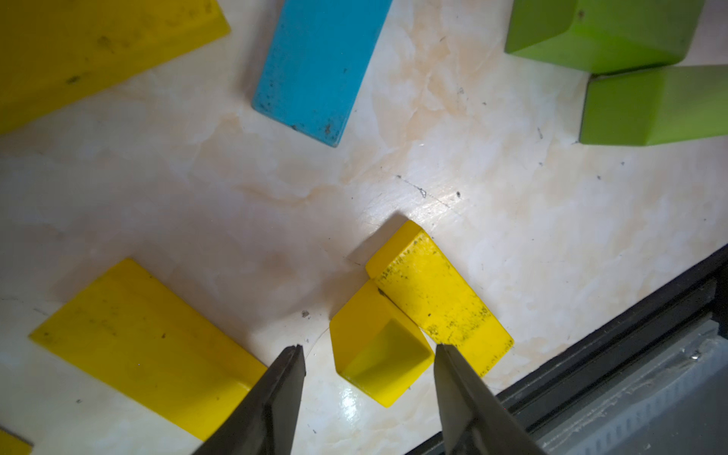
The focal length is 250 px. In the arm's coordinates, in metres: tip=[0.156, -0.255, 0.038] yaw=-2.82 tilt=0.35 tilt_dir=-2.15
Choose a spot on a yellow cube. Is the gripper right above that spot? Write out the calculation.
Yellow cube: pixel (382, 353)
Going straight down, the gripper lands at: (366, 359)
Offset right in the picture ≈ 0.006 m
Offset up in the picture ≈ 0.001 m
Picture right, in the arm's axes = (cos(yaw), sin(yaw)) = (cos(-2.82), sin(-2.82)) = (-0.949, -0.316)
Picture up, in the arm's axes = (-sin(yaw), cos(yaw)) = (0.316, -0.949)
Move = offset right × picture right + offset up × picture up = 0.006 × (-0.949, -0.316) + 0.001 × (0.316, -0.949) = (-0.005, -0.003) m
New position = tip + move = (0.156, -0.255) + (-0.005, -0.003) = (0.151, -0.258) m
Distance to move = √((-0.005)² + (-0.003)²) = 0.006 m
Lined up (within 0.02 m)? 0.006 < 0.02, so yes
